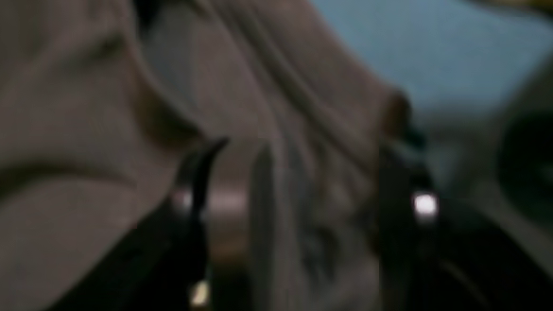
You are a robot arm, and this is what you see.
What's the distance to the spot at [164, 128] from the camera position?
7.9 in
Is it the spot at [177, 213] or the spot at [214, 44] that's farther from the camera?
the spot at [214, 44]
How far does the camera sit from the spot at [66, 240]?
8.4 in
